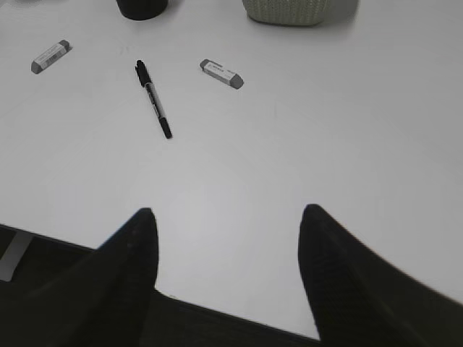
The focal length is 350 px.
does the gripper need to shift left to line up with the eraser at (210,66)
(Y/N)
Y
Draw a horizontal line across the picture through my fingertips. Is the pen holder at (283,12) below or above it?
above
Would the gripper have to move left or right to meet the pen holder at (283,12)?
right
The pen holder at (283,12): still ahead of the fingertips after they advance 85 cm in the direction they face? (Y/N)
N
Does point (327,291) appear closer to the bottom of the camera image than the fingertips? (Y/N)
Y
